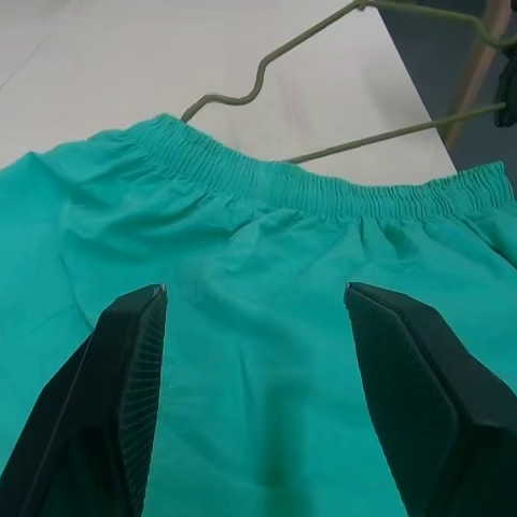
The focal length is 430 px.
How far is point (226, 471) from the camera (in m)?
0.143
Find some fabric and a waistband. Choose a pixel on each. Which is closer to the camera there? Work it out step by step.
Fabric: at (1, 274), depth ≈ 21.4 cm
Waistband: at (183, 151), depth ≈ 26.4 cm
Depths: 21.4 < 26.4
Answer: fabric
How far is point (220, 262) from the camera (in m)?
0.203
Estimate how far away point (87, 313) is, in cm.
19.9
